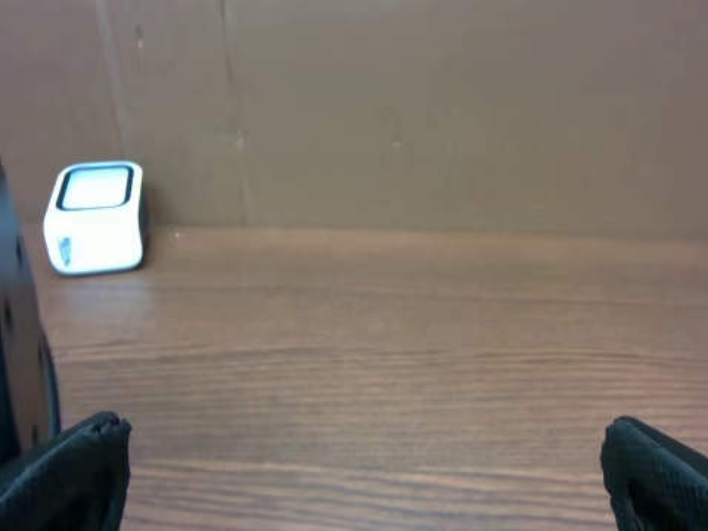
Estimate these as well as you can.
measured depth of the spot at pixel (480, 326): 434 millimetres
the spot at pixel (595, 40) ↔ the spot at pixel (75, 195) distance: 584 millimetres
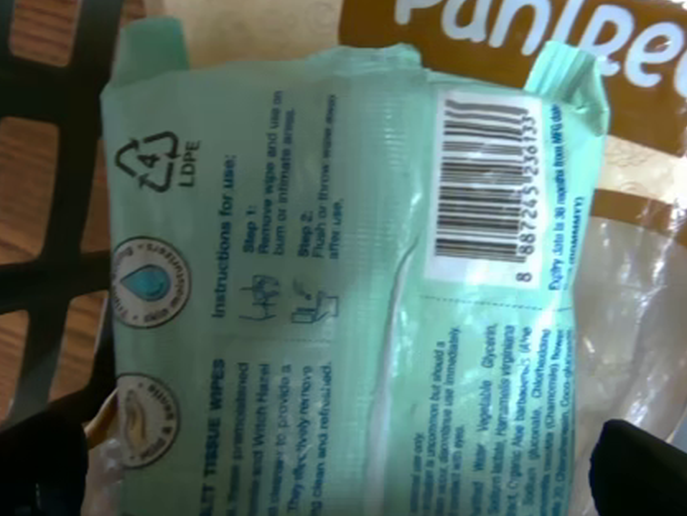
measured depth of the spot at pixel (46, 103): 89 millimetres
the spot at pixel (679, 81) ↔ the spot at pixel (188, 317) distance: 84 millimetres
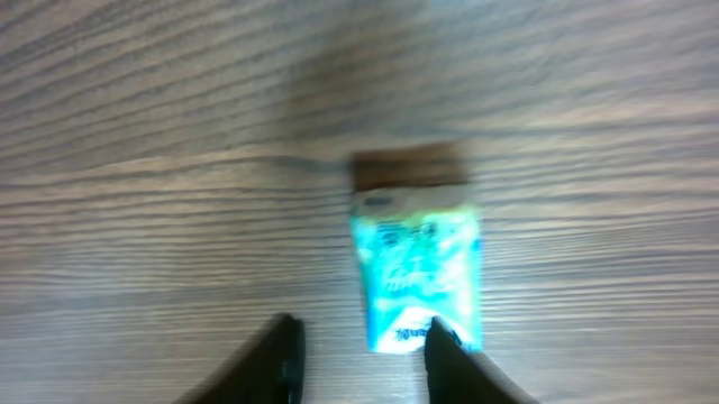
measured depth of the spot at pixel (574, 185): 155 millimetres
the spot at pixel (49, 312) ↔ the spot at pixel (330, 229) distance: 181 millimetres
